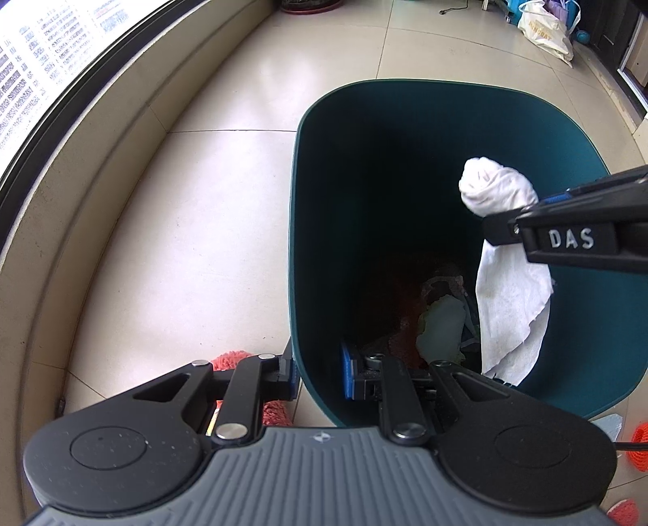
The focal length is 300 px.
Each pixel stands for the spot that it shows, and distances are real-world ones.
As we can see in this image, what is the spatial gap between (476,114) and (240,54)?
0.803 metres

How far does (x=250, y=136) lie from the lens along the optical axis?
0.527 m

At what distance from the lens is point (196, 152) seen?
529 millimetres

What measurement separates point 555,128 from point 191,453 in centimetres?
25.8

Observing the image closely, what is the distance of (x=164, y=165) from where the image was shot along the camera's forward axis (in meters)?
0.529

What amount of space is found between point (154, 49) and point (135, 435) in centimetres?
72.5

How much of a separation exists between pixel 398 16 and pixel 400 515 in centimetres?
116.4

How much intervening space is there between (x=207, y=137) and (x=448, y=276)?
0.515 m

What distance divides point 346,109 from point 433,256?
0.248 metres

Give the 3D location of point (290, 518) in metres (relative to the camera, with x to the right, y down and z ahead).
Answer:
(-0.005, 0.042, 0.037)

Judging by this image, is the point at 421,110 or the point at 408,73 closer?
the point at 421,110

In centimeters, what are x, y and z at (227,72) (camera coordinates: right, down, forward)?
(-25.6, -51.7, 64.6)

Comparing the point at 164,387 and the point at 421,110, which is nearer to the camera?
the point at 164,387

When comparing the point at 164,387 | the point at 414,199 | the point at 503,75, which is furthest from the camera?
the point at 503,75

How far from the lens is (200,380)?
0.264 ft

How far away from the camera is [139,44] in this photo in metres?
0.427

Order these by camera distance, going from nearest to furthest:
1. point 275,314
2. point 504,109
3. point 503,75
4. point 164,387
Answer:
1. point 164,387
2. point 504,109
3. point 275,314
4. point 503,75

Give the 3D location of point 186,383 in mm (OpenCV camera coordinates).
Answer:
(-40, 34, 78)

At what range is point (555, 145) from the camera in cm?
16.0

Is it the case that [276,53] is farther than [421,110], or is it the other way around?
[276,53]

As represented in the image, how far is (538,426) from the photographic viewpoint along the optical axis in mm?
51

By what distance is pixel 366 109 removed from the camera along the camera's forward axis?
171 mm

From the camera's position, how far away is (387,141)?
0.211m
